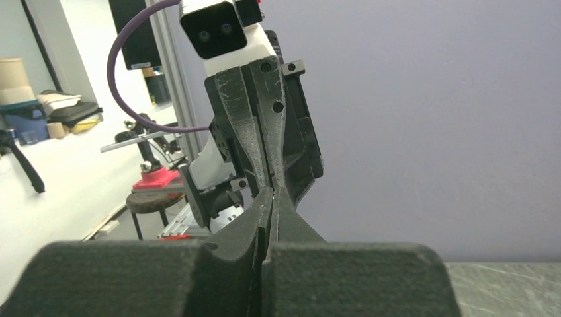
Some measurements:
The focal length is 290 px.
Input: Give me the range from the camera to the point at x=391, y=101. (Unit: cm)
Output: roughly 60.2 cm
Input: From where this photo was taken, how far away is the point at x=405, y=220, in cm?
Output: roughly 69.1 cm
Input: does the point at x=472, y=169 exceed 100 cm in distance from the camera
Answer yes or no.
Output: no
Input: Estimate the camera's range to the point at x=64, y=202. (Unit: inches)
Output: roughly 91.1 in
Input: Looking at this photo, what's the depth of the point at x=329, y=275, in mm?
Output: roughly 31 mm
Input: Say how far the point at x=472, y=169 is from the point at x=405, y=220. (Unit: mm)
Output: roughly 186 mm
